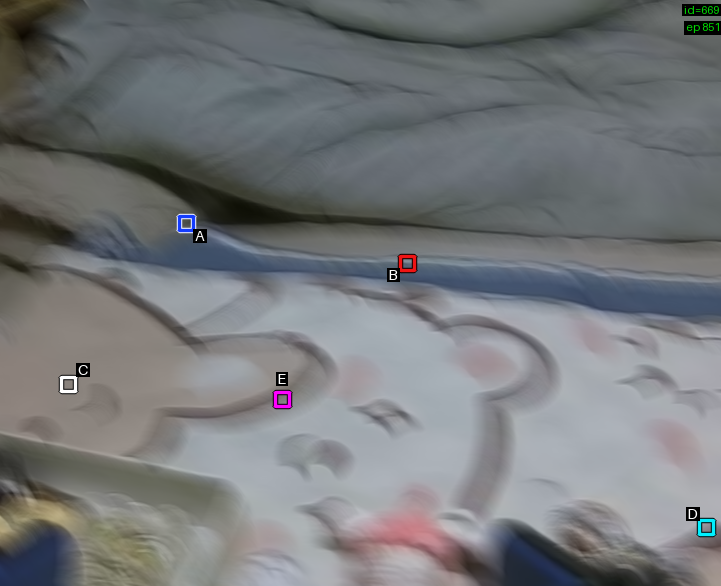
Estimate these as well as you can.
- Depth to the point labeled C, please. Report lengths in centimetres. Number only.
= 54.8
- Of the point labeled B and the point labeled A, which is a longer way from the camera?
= point labeled A
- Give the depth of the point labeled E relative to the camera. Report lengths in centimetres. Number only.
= 51.1
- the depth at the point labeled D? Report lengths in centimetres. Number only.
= 36.7
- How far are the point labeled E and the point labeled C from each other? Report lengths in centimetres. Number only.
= 20.6
